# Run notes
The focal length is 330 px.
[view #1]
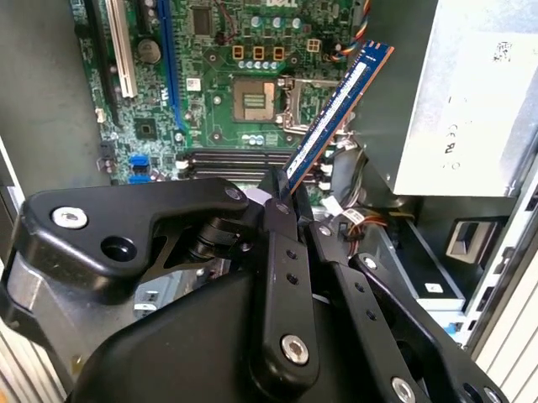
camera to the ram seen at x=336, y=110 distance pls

Depth: 5.6 in.

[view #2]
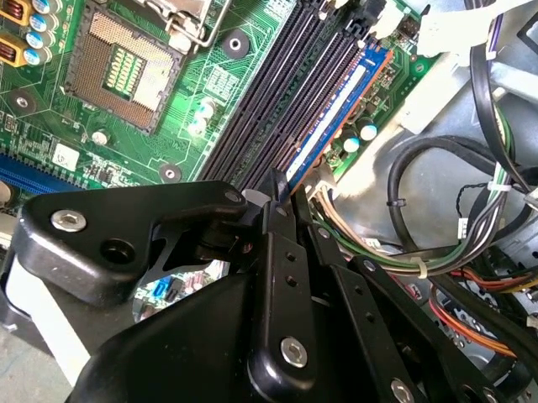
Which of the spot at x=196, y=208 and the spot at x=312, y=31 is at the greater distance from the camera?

The spot at x=312, y=31 is further away.

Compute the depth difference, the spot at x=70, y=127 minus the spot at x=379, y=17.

Depth difference is 1.7 in.

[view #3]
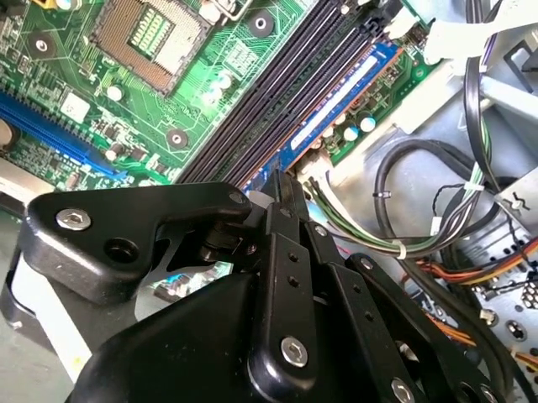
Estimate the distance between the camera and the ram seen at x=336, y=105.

It's about 5.8 in away.

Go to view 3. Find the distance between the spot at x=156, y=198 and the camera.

That's 3.6 in.

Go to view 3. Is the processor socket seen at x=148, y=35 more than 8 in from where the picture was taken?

Nope

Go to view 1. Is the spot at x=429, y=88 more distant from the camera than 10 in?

Nope

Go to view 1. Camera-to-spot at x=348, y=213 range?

About 13.9 in.

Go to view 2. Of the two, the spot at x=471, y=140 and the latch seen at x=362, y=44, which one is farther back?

That's the spot at x=471, y=140.

